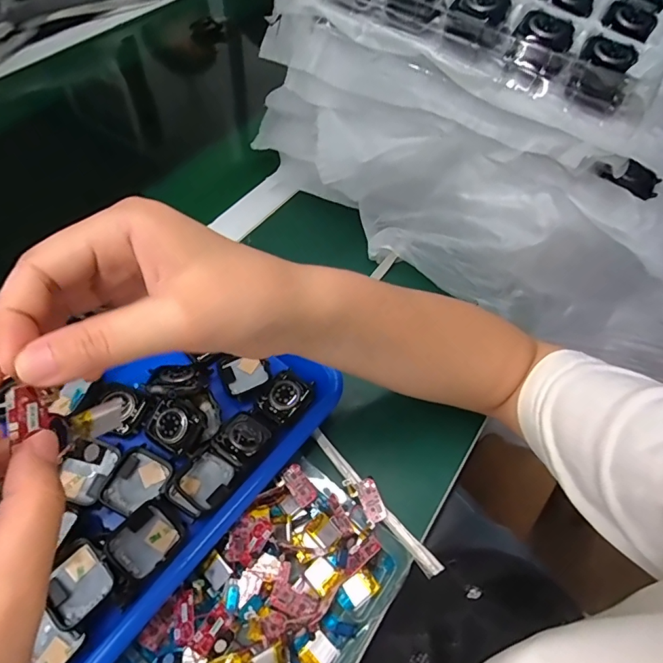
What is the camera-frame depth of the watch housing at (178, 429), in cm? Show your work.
Opposite edges: (154, 409), (200, 439)
Physical size across the line of sight ≈ 3.9 cm
Apparent size = sqrt((200 - 154)^2 + (439 - 409)^2) = 55 px
Focal length ≈ 450 px
Distance = focal length * physical size / apparent size = 450 * 3.9 / 55 = 31.9 cm
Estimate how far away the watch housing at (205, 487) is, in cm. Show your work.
Opposite edges: (227, 461), (179, 508)
Physical size across the line of sight ≈ 4.5 cm
Apparent size = sqrt((227 - 179)^2 + (508 - 461)^2) = 67 px
Distance = focal length * physical size / apparent size = 450 * 4.5 / 67 = 30.2 cm
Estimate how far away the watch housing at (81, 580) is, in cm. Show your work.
Opposite edges: (51, 611), (103, 562)
Physical size across the line of sight ≈ 4.2 cm
Apparent size = sqrt((103 - 51)^2 + (611 - 562)^2) = 71 px
Distance = focal length * physical size / apparent size = 450 * 4.2 / 71 = 26.6 cm
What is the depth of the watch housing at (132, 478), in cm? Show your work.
Opposite edges: (155, 455), (117, 512)
Physical size across the line of sight ≈ 4.7 cm
Apparent size = sqrt((155 - 117)^2 + (512 - 455)^2) = 69 px
Distance = focal length * physical size / apparent size = 450 * 4.7 / 69 = 30.7 cm
